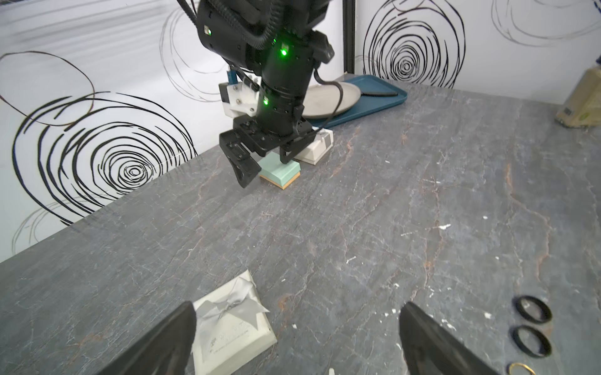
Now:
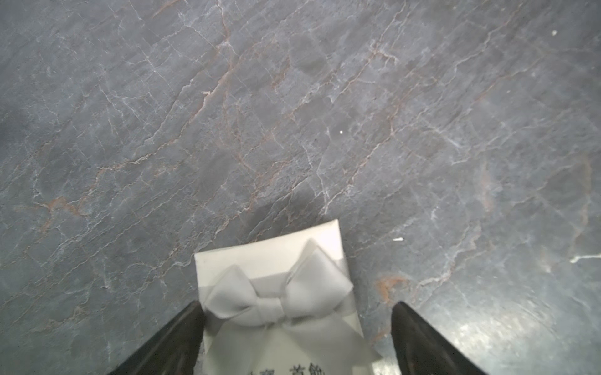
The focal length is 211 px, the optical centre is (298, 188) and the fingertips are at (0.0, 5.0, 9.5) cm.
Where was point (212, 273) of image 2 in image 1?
[197, 306]
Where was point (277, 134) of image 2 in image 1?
[225, 256]
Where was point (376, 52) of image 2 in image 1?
[264, 214]
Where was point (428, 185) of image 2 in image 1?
[291, 254]
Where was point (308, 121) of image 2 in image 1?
[239, 246]
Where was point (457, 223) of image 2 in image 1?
[304, 265]
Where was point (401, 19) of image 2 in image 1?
[271, 202]
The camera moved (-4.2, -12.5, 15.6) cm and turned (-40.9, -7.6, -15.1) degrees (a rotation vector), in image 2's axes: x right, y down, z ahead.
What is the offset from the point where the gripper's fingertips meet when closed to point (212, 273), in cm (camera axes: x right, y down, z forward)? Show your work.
In image 1: (197, 306)
Lens distortion: small
Without the rotation = (197, 306) rotated by (40.9, 7.6, 15.1) degrees = (231, 121)
Disparity in y = 121 − 273 = -152 px
Pixels from centre = 121 − 188 = -67 px
Depth = (focal length × move down − pixels from centre × move ahead) / disparity = (211 × (-12.5) − (-67) × 15.6) / (-152) = (-2637.5 − (-1045.2)) / (-152) = -1592.3 / (-152) = 10.5 cm
Right of the camera ≈ -4.3 cm
Down from the camera ≈ 4.0 cm
Offset = (right, down, depth) − fingertips = (-4.3, 4.0, 10.5) − (0.0, 5.0, 9.5) = (-4.3, -1.0, 1.0) cm
Is that point where the fingertips would close? maybe
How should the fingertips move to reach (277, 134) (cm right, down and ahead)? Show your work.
In image 1: (225, 256)
Lens distortion: small, but non-square pixels can throw off triangulation
Depth by eye ≈ 14.7 cm
Right of the camera ≈ -1.5 cm
Down from the camera ≈ -3.5 cm
Offset = (right, down, depth) − fingertips = (-1.5, -3.5, 14.7) − (0.0, 5.0, 9.5) = (-1.5, -8.5, 5.2) cm
Is that point where the fingertips would close? no
